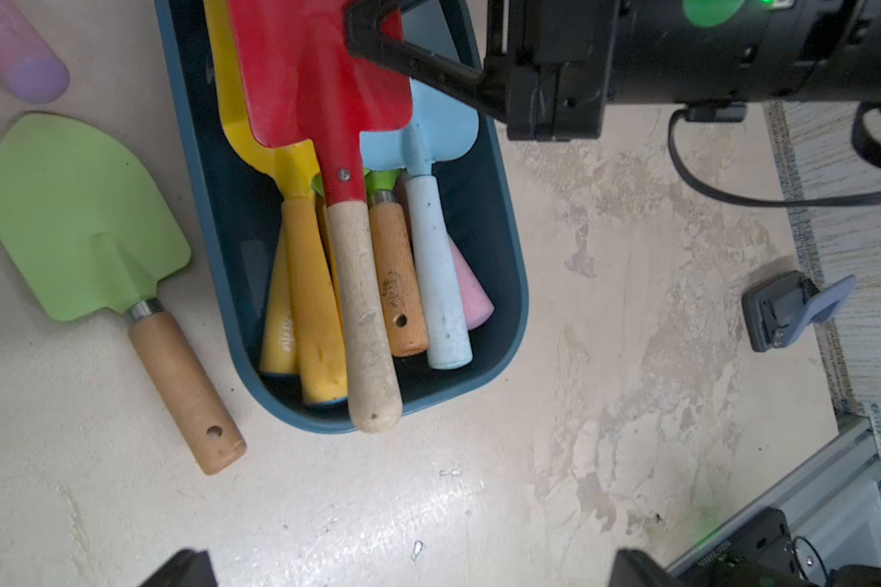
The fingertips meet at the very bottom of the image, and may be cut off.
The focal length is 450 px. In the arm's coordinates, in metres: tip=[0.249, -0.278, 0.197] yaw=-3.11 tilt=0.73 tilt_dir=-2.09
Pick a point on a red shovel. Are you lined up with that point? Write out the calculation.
Red shovel: at (317, 94)
Spot straight below the gripper: (282, 455)
Offset right in the image ≈ -0.008 m (as if seen from straight overhead; perspective puts the point's pixel right of the landing spot)
Offset up in the image ≈ 0.143 m
Image right, in the arm's axes = (cos(yaw), sin(yaw)) = (cos(-3.11), sin(-3.11)) = (-1.000, -0.032)
Image up, in the arm's axes = (-sin(yaw), cos(yaw)) = (0.032, -1.000)
Move = offset right · image right + offset up · image up = -0.008 · (-1.000, -0.032) + 0.143 · (0.032, -1.000) = (0.013, -0.143) m
New position = tip + move = (0.249, -0.278) + (0.013, -0.143) = (0.262, -0.421) m
Distance to move = √(0.013² + (-0.143)²) = 0.144 m
Lined up (within 0.02 m)? 0.144 ≥ 0.02, so no
